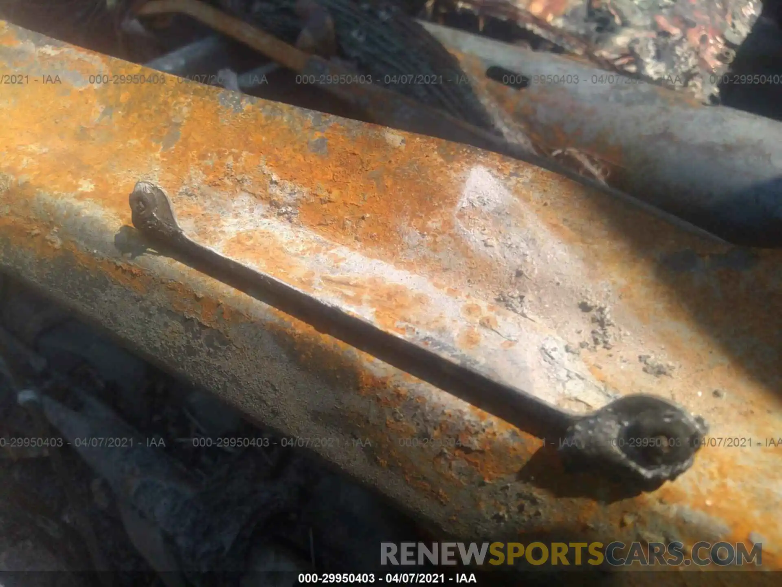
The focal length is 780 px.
Which lies at the greater depth: the spot at pixel (402, 154) or the burnt vehicle part seen at (457, 369)? Answer in a sentence.
The spot at pixel (402, 154) is the more distant one.
Guess how far the spot at pixel (490, 301) is from the lens. Tell me briefly.
Close to 337mm.
Please tell me the depth of the spot at pixel (400, 177) as seen from the camera. Answer in a sentence.
It's about 372mm away.
Under 200mm from the camera, the spot at pixel (764, 285)? Answer yes or no.
No.
